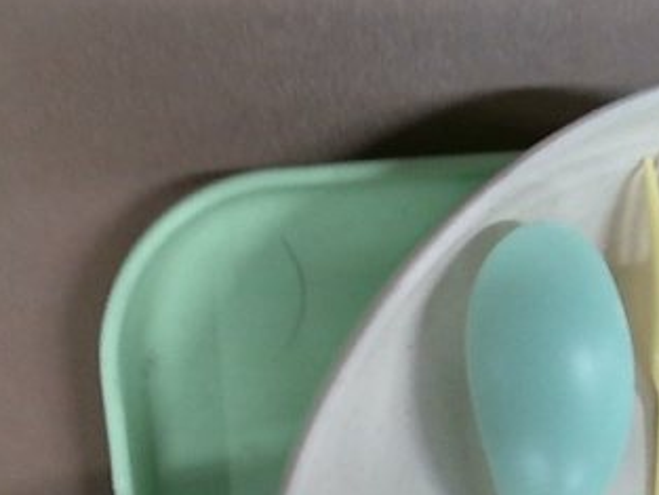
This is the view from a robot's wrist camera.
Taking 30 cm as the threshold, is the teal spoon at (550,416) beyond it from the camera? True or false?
False
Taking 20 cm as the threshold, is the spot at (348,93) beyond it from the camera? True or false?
False
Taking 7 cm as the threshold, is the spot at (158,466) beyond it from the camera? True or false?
True
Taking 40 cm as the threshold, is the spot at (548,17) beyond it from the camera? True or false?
False
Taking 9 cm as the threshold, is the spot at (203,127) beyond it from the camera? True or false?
True
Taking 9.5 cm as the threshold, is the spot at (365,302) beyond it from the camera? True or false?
True
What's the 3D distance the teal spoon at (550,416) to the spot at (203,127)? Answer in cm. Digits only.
8.5
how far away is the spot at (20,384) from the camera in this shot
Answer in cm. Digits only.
15.5
